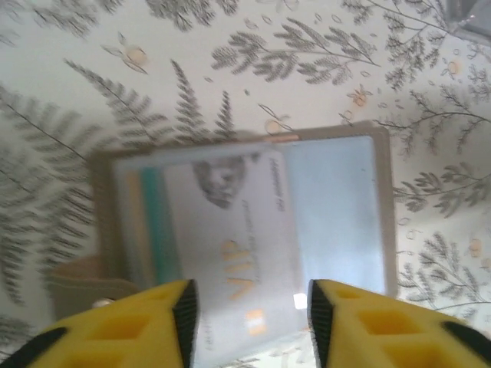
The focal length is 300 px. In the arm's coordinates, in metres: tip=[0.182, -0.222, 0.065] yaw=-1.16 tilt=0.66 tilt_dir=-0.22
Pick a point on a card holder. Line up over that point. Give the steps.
Card holder: at (337, 208)
Going straight down, the gripper lands at: (214, 268)
Error right in the image ≈ 0.070 m
Error up in the image ≈ 0.025 m
Image right, in the arm's axes = (cos(yaw), sin(yaw)) = (cos(-1.16), sin(-1.16)) = (0.399, -0.917)
Image up, in the arm's axes = (-sin(yaw), cos(yaw)) = (0.917, 0.399)
Move = error right × image right + error up × image up = 0.070 × (0.399, -0.917) + 0.025 × (0.917, 0.399) = (0.051, -0.054) m
Target = tip + move = (0.182, -0.222) + (0.051, -0.054) = (0.233, -0.276) m
Length of the move = √(0.051² + (-0.054)²) = 0.074 m
Lined up already (within 0.02 m)? 0.074 ≥ 0.02, so no
